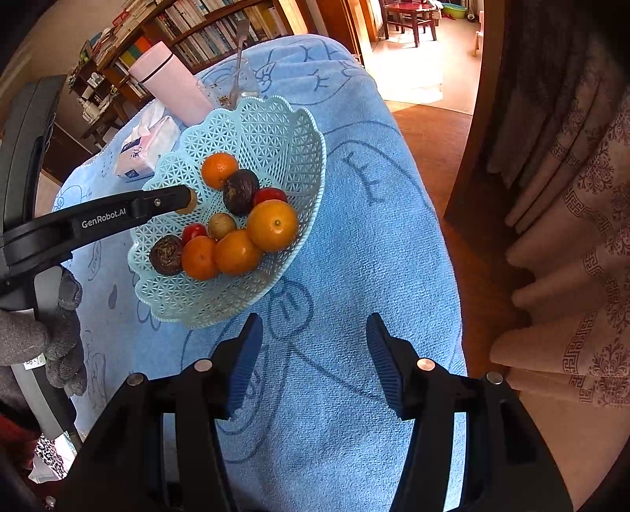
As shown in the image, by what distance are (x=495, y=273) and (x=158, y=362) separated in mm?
961

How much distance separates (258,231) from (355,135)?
11.8 centimetres

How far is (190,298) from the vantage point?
0.189 meters

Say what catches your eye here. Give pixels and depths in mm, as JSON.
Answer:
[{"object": "worktop", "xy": [354, 255], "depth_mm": 159}]

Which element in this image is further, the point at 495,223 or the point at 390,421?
the point at 495,223

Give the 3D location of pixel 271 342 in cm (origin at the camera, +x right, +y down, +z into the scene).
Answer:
(-3.1, 6.5, 17.7)

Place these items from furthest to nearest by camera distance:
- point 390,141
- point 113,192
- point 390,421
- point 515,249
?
point 515,249
point 113,192
point 390,141
point 390,421

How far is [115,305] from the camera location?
0.259m

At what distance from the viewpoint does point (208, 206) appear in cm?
24.4

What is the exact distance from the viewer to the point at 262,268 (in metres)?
0.179

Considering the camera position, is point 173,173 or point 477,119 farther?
point 477,119

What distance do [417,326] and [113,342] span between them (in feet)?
1.214

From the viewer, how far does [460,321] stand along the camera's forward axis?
0.411 feet

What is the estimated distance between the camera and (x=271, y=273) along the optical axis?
15.7 cm

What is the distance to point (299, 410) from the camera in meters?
0.150

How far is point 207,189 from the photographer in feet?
0.814

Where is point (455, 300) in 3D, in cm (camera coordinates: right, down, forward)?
(8.7, 2.6, 12.8)

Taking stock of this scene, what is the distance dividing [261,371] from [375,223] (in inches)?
5.48
